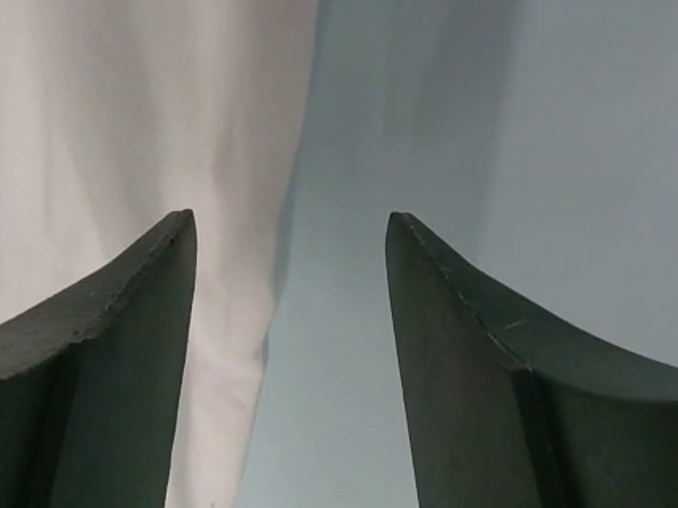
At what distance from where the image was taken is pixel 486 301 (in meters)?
0.094

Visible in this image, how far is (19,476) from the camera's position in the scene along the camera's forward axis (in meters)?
0.060

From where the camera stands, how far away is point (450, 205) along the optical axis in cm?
14.9

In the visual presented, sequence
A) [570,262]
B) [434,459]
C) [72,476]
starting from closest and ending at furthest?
1. [72,476]
2. [434,459]
3. [570,262]

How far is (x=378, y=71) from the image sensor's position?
14.0cm

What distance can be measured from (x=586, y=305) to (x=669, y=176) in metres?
0.035

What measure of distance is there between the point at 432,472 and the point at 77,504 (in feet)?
0.193

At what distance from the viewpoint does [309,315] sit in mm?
167

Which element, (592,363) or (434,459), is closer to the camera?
(592,363)

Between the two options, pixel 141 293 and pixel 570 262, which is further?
pixel 570 262

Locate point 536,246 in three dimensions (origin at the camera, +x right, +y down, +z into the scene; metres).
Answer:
(0.045, -0.002, 0.149)

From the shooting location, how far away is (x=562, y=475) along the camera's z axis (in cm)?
6.2

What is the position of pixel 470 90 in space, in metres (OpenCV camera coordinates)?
(0.028, -0.036, 0.137)

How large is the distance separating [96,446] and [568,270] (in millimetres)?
112

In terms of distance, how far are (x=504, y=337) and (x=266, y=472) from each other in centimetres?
12.9

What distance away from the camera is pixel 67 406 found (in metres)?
0.068

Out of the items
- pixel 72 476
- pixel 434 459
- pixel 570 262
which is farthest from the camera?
pixel 570 262

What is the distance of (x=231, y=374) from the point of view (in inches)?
7.00

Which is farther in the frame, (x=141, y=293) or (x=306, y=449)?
(x=306, y=449)

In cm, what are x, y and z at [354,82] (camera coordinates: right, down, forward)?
(0.3, -3.9, 14.2)

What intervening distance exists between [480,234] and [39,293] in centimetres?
13.8

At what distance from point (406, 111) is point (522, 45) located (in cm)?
2.7

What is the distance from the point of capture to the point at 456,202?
0.148 metres
